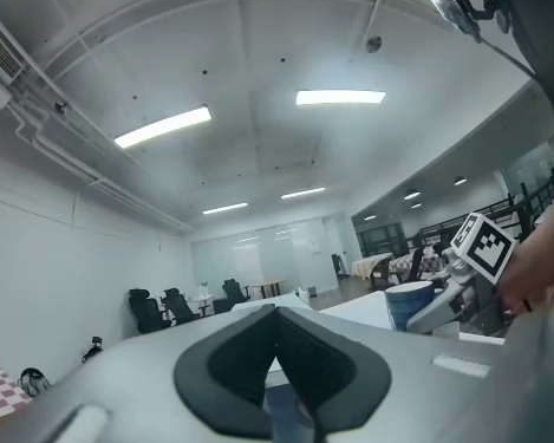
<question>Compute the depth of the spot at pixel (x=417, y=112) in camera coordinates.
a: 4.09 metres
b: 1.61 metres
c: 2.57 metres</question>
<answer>c</answer>
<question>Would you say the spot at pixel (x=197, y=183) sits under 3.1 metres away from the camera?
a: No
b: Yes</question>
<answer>a</answer>
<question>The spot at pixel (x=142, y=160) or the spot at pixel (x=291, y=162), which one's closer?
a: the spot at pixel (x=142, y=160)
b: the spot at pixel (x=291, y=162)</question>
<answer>a</answer>
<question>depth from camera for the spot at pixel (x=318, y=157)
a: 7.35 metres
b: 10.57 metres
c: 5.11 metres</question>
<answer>c</answer>
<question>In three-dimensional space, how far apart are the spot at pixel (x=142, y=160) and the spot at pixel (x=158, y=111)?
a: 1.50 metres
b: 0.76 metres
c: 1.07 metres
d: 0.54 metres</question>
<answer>a</answer>
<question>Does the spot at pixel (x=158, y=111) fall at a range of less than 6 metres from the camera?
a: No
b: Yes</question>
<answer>b</answer>
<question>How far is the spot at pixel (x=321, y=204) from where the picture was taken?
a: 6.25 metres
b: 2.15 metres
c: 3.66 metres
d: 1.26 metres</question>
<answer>a</answer>
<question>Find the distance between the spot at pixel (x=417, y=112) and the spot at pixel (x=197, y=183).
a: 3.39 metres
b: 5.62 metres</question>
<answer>b</answer>
